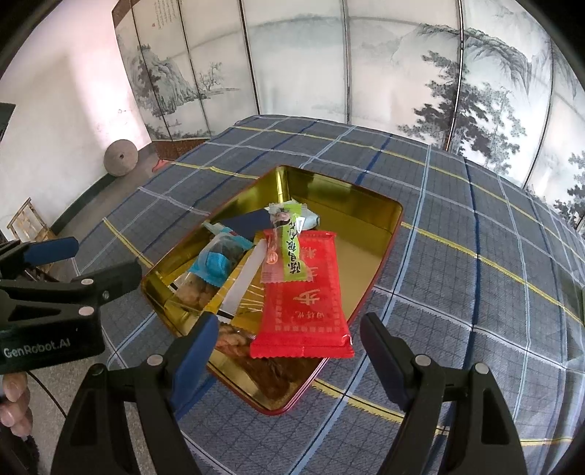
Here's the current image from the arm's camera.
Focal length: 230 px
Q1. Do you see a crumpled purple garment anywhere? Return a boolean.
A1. false

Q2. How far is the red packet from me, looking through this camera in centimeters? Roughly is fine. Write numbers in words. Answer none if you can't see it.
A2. fourteen centimetres

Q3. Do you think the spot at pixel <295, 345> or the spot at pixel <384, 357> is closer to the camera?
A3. the spot at pixel <384, 357>

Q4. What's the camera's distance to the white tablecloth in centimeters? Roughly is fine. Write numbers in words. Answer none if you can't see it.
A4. none

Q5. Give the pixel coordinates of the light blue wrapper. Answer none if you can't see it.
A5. <214, 267>

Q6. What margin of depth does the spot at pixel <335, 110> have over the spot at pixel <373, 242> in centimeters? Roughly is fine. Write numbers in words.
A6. sixty-six centimetres

